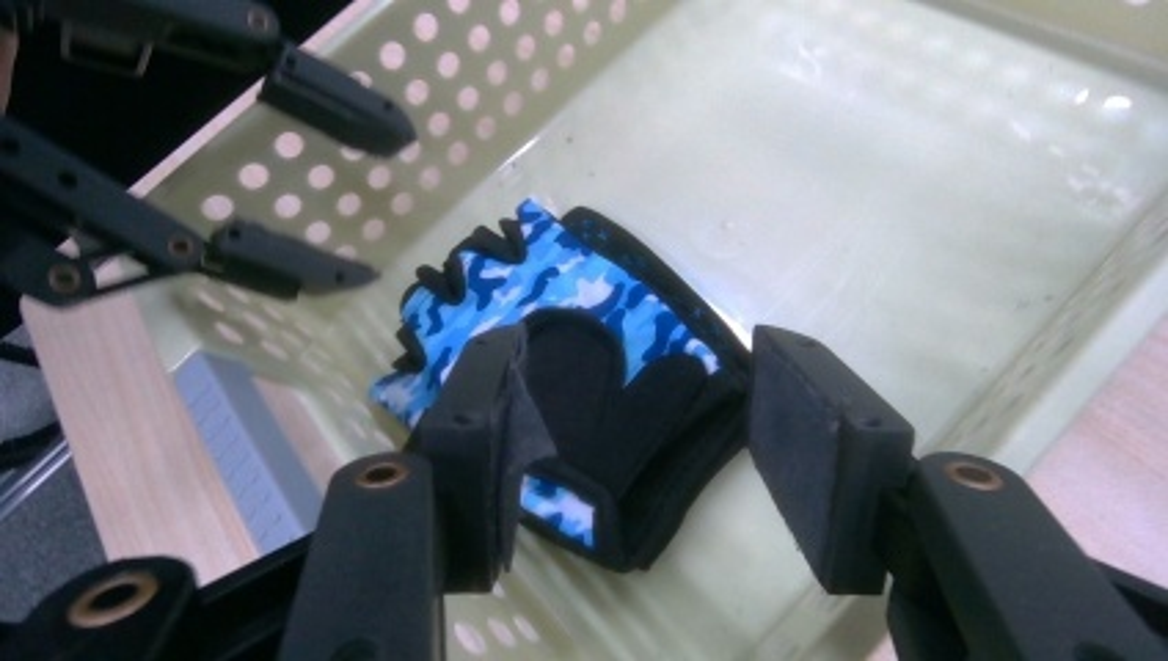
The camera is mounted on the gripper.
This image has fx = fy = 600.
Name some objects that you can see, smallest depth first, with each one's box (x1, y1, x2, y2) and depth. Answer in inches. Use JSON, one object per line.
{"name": "blue camouflage glove", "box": [372, 201, 747, 570], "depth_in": 6.8}
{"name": "beige plastic basket", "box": [138, 0, 1168, 658], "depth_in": 7.7}

